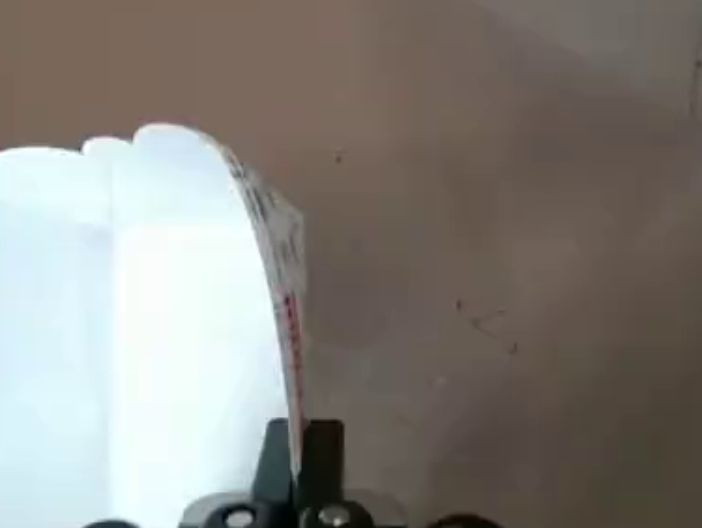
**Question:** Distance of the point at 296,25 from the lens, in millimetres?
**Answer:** 305 mm.

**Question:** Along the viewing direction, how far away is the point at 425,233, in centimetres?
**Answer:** 30.9 cm.

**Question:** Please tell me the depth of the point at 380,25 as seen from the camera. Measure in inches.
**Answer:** 11.5 in.

